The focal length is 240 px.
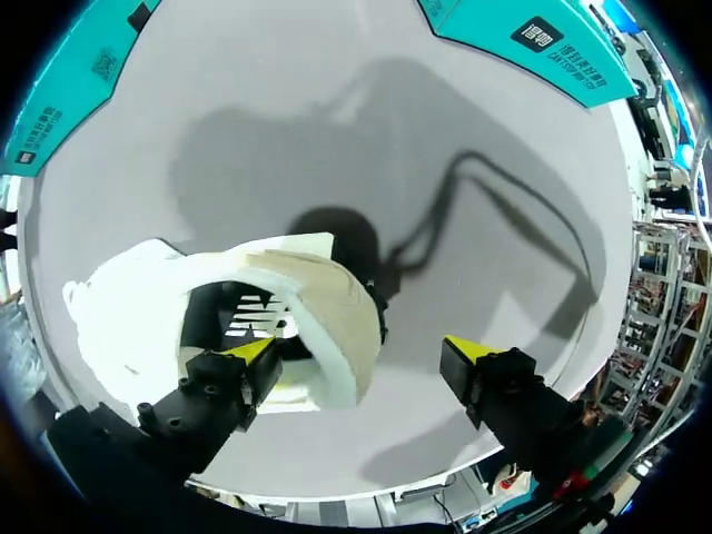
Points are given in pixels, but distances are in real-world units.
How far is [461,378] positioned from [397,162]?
15.7cm

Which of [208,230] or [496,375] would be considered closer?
[496,375]

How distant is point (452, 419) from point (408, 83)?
368mm

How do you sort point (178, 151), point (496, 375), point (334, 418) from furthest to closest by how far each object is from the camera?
point (334, 418) > point (178, 151) > point (496, 375)

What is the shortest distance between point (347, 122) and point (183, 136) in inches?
5.81

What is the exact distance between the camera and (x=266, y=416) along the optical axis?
186mm

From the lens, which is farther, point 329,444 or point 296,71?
point 329,444

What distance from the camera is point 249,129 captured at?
0.154 metres

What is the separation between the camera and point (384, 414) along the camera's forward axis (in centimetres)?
20.5

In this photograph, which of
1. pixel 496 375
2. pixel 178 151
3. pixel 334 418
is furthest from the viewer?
pixel 334 418

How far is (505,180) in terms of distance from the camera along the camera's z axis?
0.194m

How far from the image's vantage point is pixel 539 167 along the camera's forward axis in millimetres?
200

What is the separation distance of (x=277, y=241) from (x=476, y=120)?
0.698 feet

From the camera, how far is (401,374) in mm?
200

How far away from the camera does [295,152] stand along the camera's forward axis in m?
0.163

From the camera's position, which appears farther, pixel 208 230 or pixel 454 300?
pixel 454 300

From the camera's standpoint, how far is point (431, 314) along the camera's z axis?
19.7 centimetres

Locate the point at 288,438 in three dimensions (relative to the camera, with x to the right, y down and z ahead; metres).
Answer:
(-0.080, 0.202, 0.193)

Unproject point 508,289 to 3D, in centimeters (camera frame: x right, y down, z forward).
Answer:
(15.3, 3.5, 20.9)

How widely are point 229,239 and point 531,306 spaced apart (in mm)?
314

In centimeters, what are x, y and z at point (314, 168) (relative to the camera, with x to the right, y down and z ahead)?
(-3.5, -6.6, 16.7)

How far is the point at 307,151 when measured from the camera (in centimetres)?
16.4

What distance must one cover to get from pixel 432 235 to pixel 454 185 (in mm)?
49
